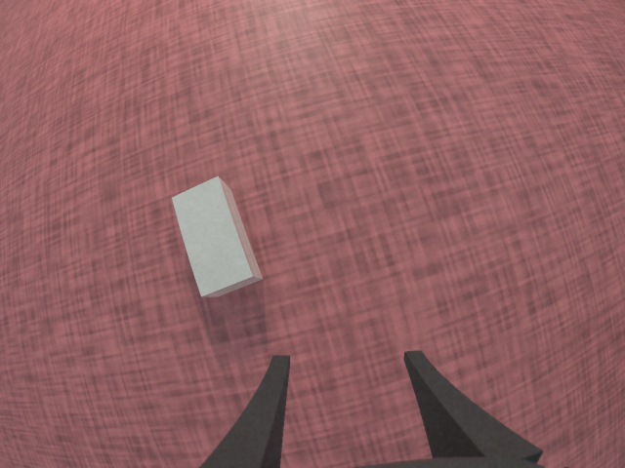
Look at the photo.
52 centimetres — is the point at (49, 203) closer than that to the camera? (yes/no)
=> Yes.
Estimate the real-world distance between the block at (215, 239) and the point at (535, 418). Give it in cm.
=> About 24.4 centimetres.
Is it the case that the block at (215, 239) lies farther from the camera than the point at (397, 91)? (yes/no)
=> No.
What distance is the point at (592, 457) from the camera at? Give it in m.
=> About 0.147 metres.
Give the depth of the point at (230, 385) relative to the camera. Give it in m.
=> Somewhere near 0.183 metres.
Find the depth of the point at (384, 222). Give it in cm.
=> About 19.6 centimetres from the camera.
